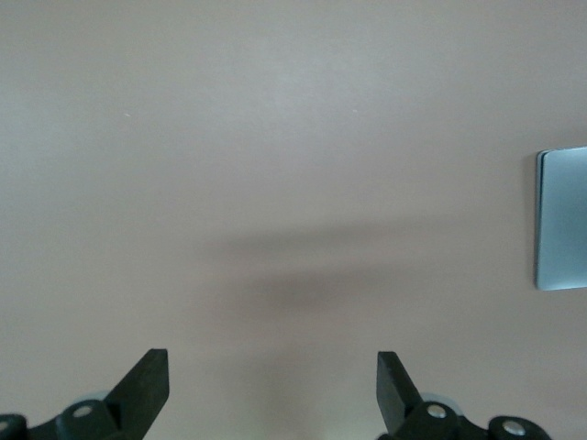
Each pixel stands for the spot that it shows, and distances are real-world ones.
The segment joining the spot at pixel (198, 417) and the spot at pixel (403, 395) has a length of sixty centimetres.
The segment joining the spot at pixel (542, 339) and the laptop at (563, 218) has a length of nineteen centimetres.
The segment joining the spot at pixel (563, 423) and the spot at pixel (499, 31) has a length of sixty-two centimetres.
